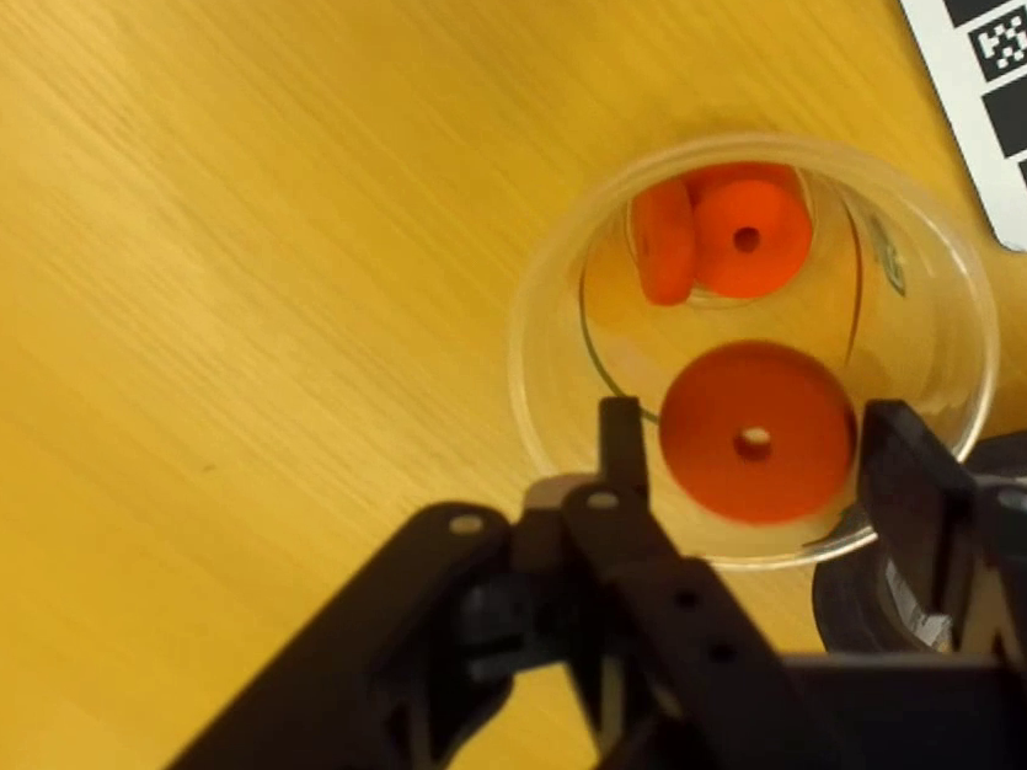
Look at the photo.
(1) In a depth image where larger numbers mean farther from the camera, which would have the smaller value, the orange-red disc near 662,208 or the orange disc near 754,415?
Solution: the orange disc
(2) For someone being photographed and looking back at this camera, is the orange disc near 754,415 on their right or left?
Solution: left
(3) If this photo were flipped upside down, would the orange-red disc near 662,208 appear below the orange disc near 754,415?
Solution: yes
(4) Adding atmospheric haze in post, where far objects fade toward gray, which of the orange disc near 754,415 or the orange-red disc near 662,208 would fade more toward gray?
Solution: the orange-red disc
